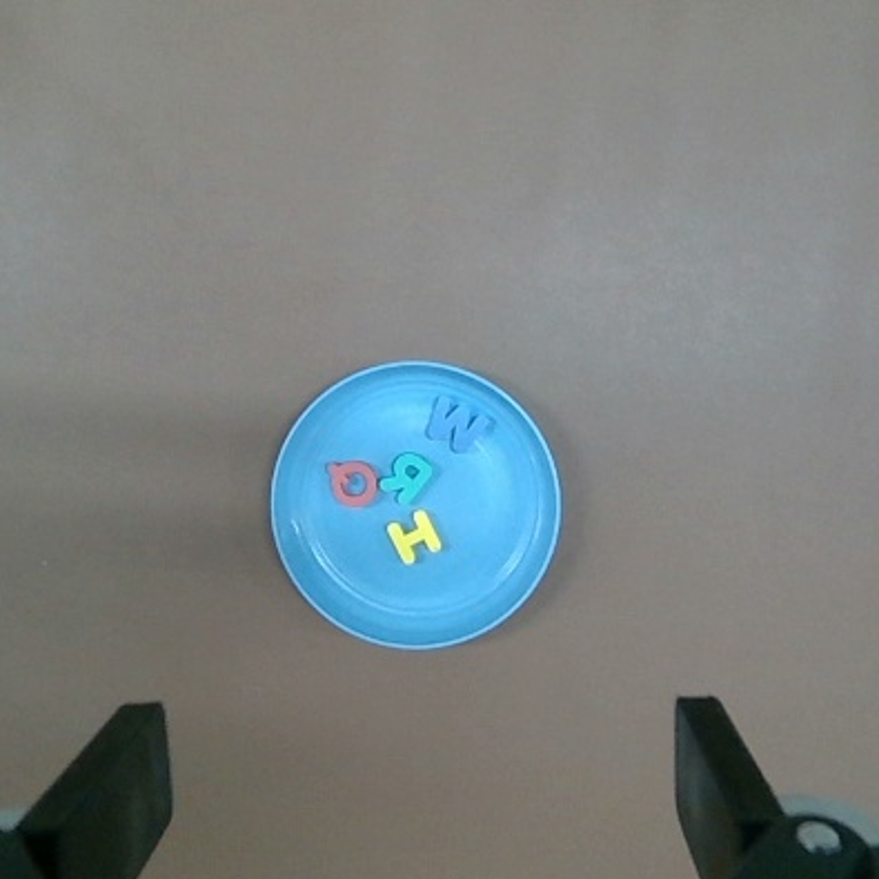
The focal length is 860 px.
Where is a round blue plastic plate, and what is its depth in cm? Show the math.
Pixel: (415, 477)
Opposite edges: (272, 506), (559, 506)
Apparent size = 559 - 272 = 287 px
Real size ≈ 19.7 cm
Distance = focal length × real size / apparent size = 860 × 19.7 / 287 = 59.0 cm
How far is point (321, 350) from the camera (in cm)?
60.6
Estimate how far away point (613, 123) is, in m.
0.59
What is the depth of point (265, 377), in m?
0.61
